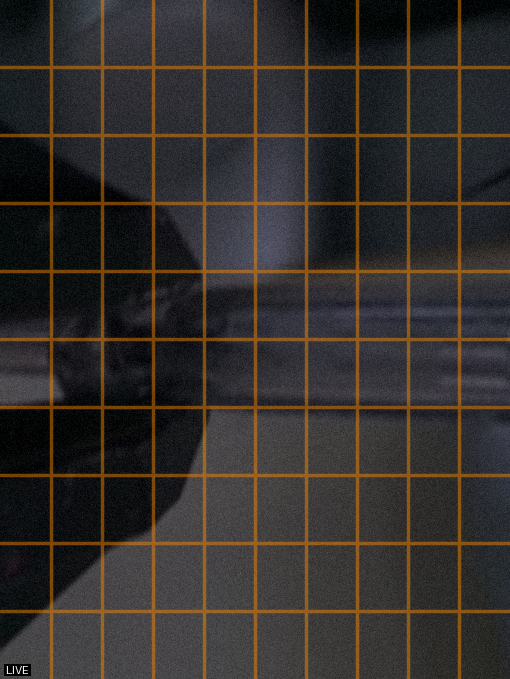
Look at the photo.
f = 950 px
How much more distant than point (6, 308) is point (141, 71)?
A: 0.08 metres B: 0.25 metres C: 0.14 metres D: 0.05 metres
B
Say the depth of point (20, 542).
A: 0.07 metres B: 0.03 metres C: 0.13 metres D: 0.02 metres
A
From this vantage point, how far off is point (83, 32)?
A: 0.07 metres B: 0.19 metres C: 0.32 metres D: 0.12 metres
C
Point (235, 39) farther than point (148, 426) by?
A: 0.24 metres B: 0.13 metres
A
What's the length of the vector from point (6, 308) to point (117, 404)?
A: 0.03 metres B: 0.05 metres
A
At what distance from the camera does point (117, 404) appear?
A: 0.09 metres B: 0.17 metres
A
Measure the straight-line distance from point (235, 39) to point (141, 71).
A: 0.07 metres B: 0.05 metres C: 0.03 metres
C
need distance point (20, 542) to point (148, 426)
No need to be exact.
0.02 metres.
